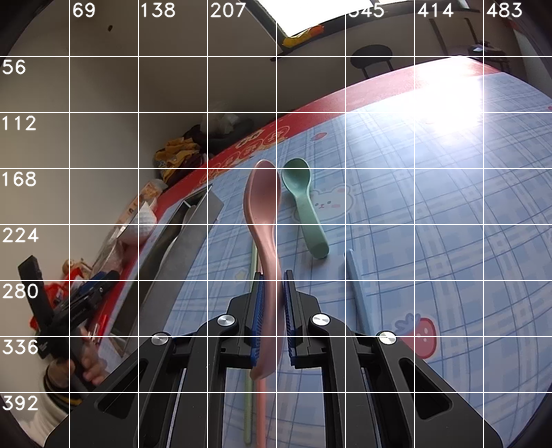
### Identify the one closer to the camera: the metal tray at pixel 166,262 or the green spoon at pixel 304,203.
the green spoon

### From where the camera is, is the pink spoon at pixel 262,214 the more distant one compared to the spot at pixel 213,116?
no

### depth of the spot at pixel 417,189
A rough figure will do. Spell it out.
fifteen centimetres

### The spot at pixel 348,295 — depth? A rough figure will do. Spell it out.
thirteen centimetres

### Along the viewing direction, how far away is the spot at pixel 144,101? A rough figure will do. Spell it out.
one hundred two centimetres

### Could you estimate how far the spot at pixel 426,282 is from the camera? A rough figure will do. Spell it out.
ten centimetres

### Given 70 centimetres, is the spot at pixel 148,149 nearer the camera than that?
no

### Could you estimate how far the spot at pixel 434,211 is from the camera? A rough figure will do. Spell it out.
thirteen centimetres

